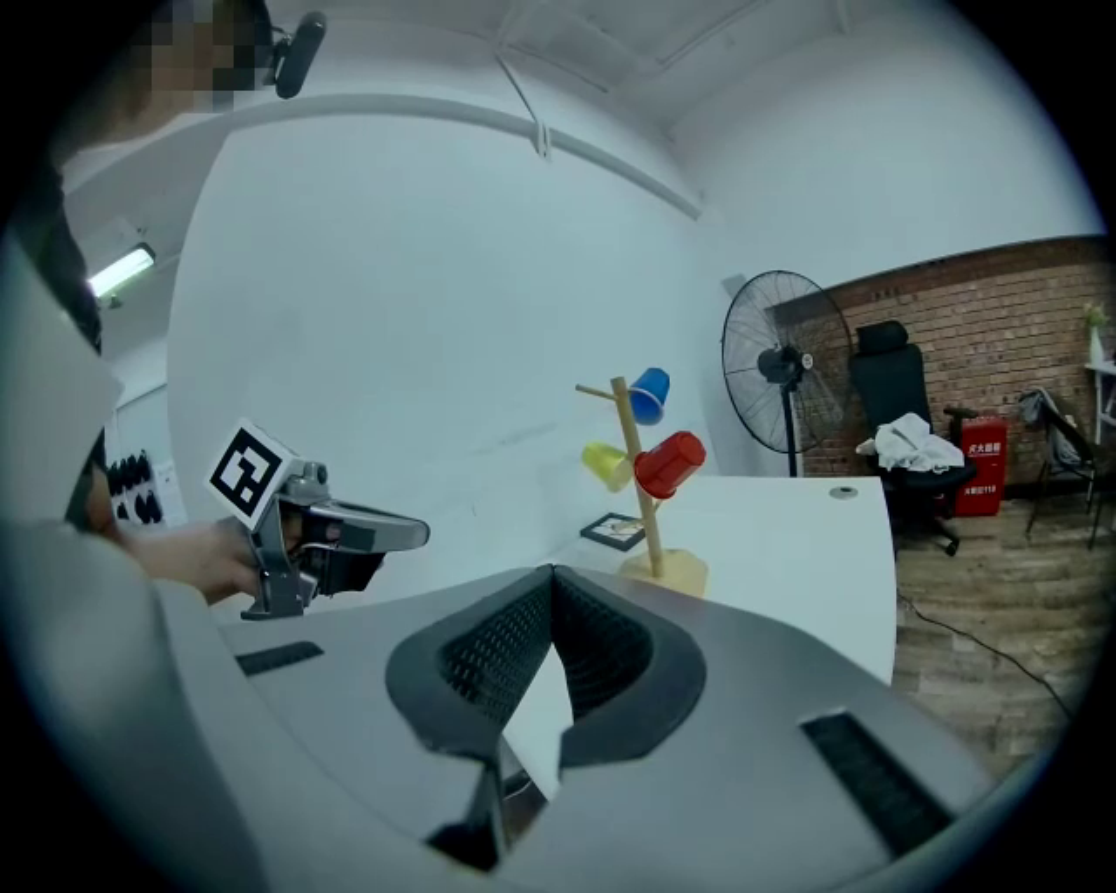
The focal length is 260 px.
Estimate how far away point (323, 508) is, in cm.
16.3
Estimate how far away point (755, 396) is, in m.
0.973
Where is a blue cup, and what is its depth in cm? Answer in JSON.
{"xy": [649, 391], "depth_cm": 36.7}
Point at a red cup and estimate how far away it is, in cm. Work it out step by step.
Position in the image: (665, 466)
Edges: (643, 488), (695, 436)
Span in the image = √((695 − 643)² + (488 − 436)²) = 74 px
Physical span ≈ 9.3 cm
Depth = focal length × physical span / span in the image = 260 × 9.3 / 74 = 32.7 cm
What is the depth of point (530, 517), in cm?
57.2
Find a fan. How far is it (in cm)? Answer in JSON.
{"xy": [785, 342], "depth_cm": 86.9}
